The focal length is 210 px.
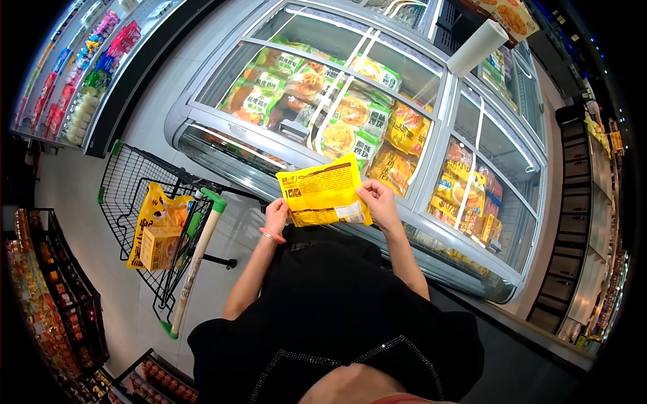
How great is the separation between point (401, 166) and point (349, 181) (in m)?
0.673

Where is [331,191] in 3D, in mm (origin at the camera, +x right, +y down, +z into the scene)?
(23, -22, 435)

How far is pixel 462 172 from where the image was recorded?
842mm

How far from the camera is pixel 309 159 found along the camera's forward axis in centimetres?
52.9

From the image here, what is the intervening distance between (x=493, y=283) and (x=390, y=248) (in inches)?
40.26

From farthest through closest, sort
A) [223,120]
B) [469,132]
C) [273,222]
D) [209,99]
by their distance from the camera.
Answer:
[469,132]
[209,99]
[223,120]
[273,222]

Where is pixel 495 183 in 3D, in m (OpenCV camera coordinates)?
(1.180, -0.123, 1.020)

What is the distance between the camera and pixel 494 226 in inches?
35.07

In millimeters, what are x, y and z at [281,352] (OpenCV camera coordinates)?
(-40, 156, 171)

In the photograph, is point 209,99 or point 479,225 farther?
point 479,225

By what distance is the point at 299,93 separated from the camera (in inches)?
30.54

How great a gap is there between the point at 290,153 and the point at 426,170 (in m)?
0.398

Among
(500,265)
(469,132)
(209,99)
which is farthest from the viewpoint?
(469,132)

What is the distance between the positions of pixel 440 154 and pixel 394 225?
0.354 m

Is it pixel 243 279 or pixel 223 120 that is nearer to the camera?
pixel 243 279

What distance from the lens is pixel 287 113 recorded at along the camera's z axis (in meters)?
0.923

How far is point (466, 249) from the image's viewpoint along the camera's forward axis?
0.567 m

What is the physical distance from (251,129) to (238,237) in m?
1.040

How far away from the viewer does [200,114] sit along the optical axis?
0.516 m

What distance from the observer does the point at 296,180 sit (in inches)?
18.68

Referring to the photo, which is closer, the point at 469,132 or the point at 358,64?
the point at 358,64

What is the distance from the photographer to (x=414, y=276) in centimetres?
38.4

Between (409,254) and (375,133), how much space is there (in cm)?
56.1
